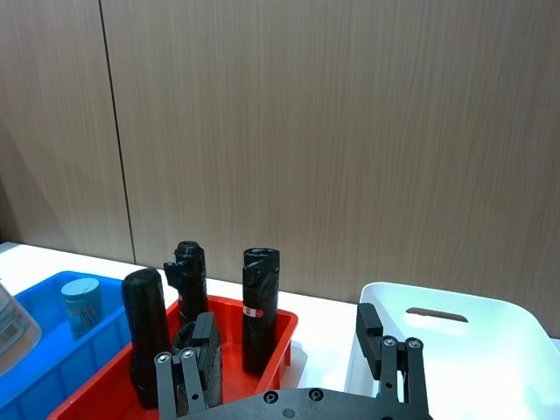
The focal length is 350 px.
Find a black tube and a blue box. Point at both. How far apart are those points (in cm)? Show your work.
Black tube: at (261, 269), depth: about 41.4 cm
Blue box: at (61, 362), depth: about 37.9 cm
Offset in the image plane: about 24.1 cm
Depth offset = 41.4 - 37.9 = 3.5 cm
Total distance = sqrt(offset in the image plane^2 + depth offset^2) = sqrt(24.1^2 + 3.5^2) = 24.4 cm
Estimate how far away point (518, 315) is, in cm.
40.6
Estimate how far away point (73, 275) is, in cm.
55.2
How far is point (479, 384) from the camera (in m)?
0.43
